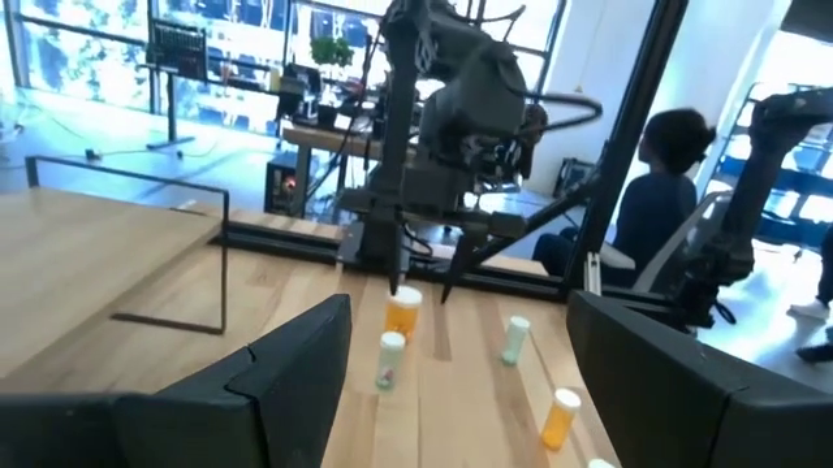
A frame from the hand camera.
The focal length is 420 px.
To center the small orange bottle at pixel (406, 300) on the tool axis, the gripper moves 29 mm left and 200 mm down.
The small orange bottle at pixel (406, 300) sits 428 mm from the gripper's fingertips.
